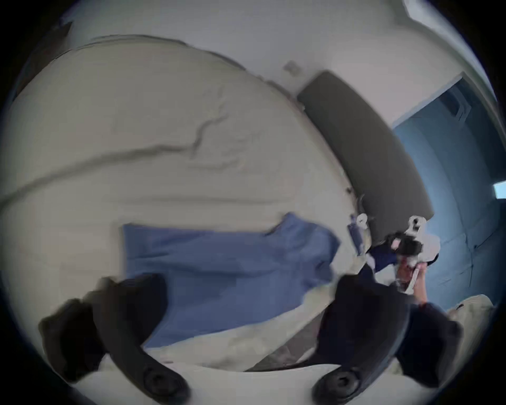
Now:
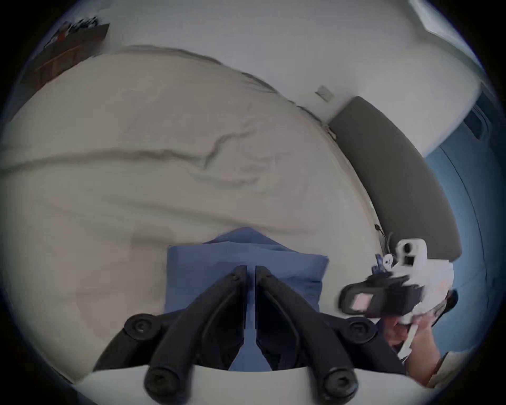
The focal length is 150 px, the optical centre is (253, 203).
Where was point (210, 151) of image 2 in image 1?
[194, 141]
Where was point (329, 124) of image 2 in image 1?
[297, 96]
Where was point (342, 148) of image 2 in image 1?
[311, 119]
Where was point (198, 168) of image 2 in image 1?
[187, 157]
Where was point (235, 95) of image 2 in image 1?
[205, 79]
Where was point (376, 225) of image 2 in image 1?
[348, 188]
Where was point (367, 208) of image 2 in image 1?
[338, 174]
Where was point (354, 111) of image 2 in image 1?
[323, 85]
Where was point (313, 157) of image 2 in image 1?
[284, 132]
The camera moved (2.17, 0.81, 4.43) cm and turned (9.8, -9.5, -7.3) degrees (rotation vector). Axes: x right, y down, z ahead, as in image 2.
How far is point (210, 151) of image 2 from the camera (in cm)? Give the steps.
Match in image 1: (194, 141)
Lens distortion: too large to triangulate
Depth ≈ 25.8 cm
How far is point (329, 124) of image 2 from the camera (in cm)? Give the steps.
Match in image 1: (297, 96)
Lens distortion: too large to triangulate
Depth ≈ 123.2 cm
